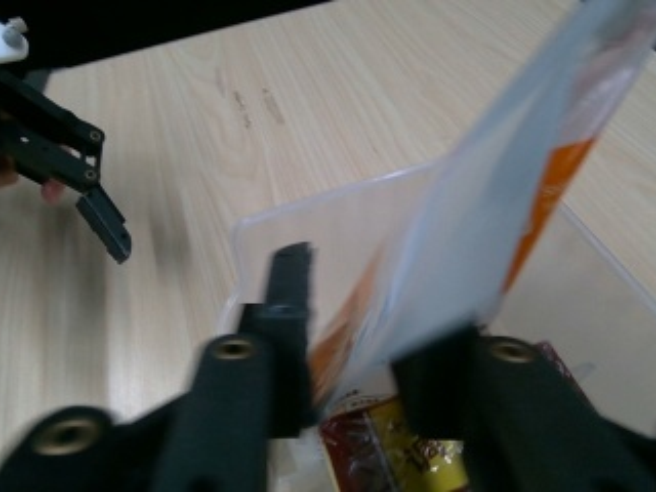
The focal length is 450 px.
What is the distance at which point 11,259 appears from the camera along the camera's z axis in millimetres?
288

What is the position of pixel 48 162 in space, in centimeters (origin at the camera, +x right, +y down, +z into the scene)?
(-14.2, -4.2, 21.7)

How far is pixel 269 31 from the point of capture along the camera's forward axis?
43.7cm

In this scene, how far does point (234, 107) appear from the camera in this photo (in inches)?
14.55

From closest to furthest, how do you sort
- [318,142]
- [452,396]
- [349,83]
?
[452,396] < [318,142] < [349,83]

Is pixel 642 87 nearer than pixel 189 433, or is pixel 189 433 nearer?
pixel 189 433

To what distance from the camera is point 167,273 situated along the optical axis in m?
0.276

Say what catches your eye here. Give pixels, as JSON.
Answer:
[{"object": "bag", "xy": [503, 175]}, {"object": "bin", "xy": [300, 210]}]

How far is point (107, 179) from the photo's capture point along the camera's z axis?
0.328 m

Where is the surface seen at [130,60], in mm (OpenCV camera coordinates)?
(-192, -180, 421)

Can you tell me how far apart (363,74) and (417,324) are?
345 millimetres

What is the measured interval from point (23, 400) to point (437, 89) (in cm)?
36.1

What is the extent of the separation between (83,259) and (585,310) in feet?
1.001

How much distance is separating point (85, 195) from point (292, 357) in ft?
0.643

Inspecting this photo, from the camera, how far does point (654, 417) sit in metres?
0.215

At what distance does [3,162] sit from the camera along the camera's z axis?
0.798 feet

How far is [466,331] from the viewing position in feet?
0.264

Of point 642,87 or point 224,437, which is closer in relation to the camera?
point 224,437
